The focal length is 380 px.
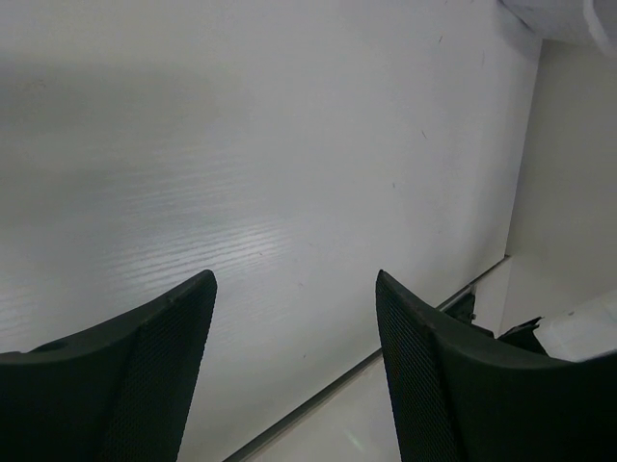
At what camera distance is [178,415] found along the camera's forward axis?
0.109 metres

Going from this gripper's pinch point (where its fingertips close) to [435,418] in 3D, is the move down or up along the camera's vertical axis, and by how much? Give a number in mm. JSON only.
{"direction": "down", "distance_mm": 22}

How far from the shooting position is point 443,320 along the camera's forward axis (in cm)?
9.6

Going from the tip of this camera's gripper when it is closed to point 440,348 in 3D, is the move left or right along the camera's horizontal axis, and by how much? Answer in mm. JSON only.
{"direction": "right", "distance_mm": 33}

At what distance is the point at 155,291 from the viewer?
0.736ft

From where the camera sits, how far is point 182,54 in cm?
20.4

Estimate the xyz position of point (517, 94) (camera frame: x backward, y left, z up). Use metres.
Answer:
(-0.587, -0.327, 0.219)

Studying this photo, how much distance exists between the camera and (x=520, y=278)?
75.7 centimetres

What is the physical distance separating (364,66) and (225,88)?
0.458 ft

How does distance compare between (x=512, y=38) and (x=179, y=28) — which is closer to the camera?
(x=179, y=28)

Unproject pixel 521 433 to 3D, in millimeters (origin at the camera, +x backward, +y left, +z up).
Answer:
(-53, -30, -28)

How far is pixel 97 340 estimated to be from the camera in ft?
0.264

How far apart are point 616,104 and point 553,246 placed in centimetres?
25.5

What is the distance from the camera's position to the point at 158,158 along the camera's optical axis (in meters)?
0.207

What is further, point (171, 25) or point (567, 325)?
point (567, 325)

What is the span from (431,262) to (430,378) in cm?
43.5

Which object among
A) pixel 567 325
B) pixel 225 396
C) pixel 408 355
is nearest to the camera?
pixel 408 355

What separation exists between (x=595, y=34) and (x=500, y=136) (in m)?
0.169

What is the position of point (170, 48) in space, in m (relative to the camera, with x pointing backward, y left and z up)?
(-0.199, 0.073, 0.098)

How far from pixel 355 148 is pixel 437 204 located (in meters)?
0.187

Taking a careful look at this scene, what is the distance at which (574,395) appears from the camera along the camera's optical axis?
1.67 inches

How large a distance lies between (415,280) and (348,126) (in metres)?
0.239

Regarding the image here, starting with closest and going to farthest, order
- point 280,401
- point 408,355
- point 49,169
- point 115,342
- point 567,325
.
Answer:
1. point 115,342
2. point 408,355
3. point 49,169
4. point 280,401
5. point 567,325

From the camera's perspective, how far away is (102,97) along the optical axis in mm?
181

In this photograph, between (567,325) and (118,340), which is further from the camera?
(567,325)

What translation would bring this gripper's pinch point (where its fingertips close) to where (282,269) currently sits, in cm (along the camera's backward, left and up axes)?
(-14.9, 1.4, -1.1)

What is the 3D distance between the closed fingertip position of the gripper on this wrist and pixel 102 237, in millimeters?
112
